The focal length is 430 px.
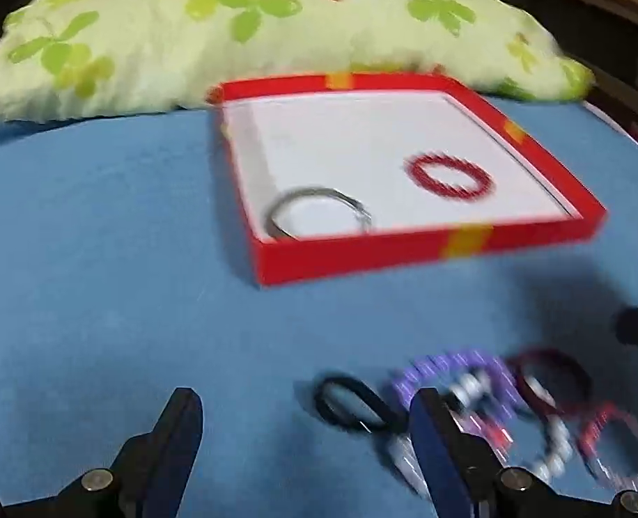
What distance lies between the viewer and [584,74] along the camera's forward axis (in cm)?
55.7

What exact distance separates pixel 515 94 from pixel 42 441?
23.99 inches

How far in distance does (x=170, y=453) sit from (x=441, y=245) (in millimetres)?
197

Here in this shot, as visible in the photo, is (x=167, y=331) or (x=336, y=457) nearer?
(x=336, y=457)

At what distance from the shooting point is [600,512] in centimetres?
6.2

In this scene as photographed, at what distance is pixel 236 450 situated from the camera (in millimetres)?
170

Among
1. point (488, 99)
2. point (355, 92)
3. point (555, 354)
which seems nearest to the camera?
point (555, 354)

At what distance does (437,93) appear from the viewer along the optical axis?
0.464 meters

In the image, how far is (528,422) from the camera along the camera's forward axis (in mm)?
182

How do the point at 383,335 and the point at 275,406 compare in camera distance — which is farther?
the point at 383,335

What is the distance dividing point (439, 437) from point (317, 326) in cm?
13.1

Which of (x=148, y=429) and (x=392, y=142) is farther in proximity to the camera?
(x=392, y=142)

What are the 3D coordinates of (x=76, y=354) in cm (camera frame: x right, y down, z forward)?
(-12.8, 4.9, 19.6)

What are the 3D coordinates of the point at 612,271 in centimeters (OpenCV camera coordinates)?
(22.4, 0.5, 27.0)

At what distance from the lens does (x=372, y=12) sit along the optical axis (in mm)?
417

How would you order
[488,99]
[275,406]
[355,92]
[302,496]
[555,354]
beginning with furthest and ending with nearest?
[488,99], [355,92], [555,354], [275,406], [302,496]

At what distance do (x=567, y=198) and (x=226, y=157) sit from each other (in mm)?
290

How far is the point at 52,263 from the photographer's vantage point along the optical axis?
0.245 meters

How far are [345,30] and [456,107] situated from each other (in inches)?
5.94

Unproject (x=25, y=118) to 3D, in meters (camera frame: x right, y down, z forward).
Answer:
(-0.324, -0.164, 0.376)

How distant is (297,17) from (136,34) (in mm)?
168

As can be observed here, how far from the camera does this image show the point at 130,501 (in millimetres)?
70

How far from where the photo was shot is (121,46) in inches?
14.29
